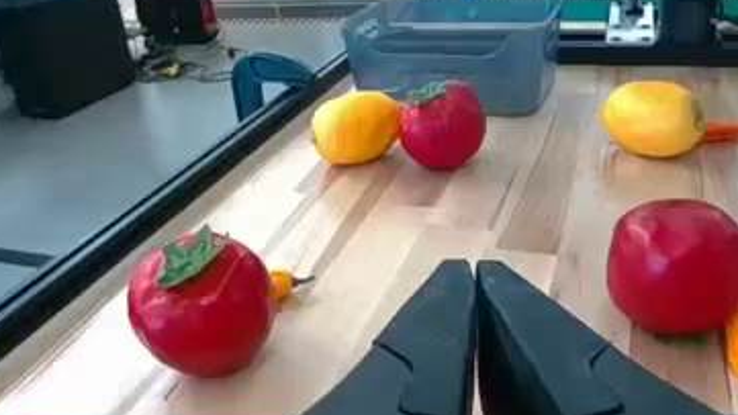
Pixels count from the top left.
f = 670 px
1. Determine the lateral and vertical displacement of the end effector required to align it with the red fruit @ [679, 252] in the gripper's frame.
Shift 11.0 centimetres right and 8.0 centimetres down.
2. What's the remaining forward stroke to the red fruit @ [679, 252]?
That'd be 17.8 centimetres.
